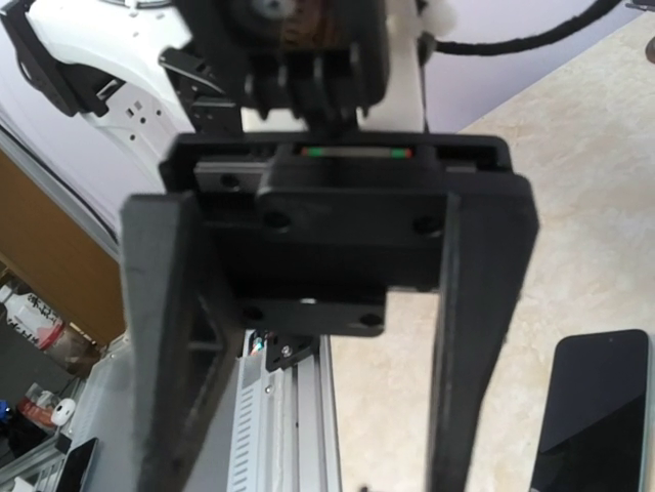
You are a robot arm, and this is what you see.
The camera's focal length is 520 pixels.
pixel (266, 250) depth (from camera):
153 mm.
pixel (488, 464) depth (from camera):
342 mm.
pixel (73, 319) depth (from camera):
1658 mm.
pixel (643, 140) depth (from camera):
467 mm.
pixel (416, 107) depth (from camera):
136 mm.
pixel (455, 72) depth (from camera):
709 mm.
